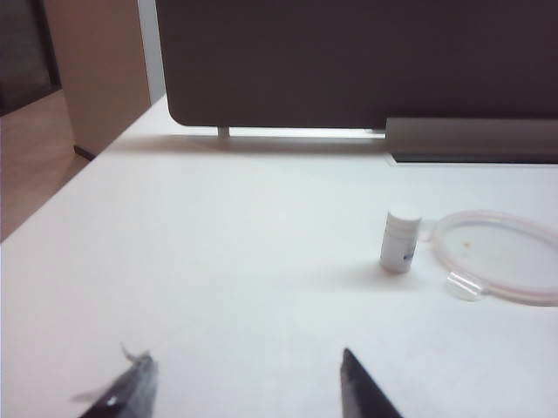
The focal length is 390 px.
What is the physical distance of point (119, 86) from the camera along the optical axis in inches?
81.99

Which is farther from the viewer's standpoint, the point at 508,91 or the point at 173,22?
the point at 508,91

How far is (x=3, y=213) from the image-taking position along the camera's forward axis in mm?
2038

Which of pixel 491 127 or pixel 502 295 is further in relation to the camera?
pixel 491 127

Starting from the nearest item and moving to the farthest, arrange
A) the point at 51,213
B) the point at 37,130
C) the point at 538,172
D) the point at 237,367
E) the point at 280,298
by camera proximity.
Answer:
1. the point at 237,367
2. the point at 280,298
3. the point at 51,213
4. the point at 538,172
5. the point at 37,130

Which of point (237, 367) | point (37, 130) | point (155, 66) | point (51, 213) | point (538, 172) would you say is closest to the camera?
point (237, 367)

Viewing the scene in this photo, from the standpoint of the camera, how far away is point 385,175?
0.643m

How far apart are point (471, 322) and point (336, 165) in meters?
0.376

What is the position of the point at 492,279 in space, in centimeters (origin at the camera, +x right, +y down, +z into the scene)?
(20.7, 7.1, 40.1)

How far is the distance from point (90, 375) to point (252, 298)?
0.469 feet

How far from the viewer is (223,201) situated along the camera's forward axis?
548 millimetres

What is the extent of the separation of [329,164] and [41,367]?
502 mm

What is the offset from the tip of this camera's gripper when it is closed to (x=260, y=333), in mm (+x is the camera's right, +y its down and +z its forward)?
(-13, 66, 238)

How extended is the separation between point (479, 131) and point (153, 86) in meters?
1.615

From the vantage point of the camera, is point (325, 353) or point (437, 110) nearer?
point (325, 353)

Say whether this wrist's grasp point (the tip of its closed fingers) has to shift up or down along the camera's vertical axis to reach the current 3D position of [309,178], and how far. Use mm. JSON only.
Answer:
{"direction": "up", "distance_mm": 89}

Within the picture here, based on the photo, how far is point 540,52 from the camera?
71.3 centimetres

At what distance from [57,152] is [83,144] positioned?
10.61 inches

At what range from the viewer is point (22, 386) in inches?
11.14

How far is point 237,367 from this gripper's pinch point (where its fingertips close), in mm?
225

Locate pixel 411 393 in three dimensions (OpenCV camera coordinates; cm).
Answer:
(9.0, 13.1, 28.5)

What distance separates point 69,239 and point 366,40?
22.17 inches

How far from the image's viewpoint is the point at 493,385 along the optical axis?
0.293 m

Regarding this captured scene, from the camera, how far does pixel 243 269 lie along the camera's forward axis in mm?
411

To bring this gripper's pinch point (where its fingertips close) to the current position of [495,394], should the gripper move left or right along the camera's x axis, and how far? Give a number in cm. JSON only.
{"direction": "right", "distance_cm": 15.9}

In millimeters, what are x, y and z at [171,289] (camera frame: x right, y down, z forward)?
(-110, 76, 380)

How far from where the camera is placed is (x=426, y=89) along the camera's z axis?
0.742 m
